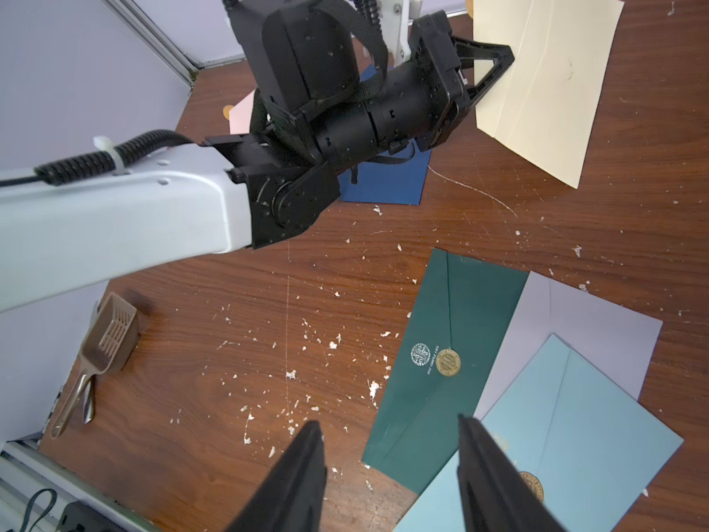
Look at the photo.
the light blue envelope at (562,437) to the lavender envelope at (586,330) straight line ... 3.7 inches
the lavender envelope at (586,330) z distance from camera ... 10.6 inches
the dark green envelope at (442,349) vs the navy envelope at (391,180) nearer ... The dark green envelope
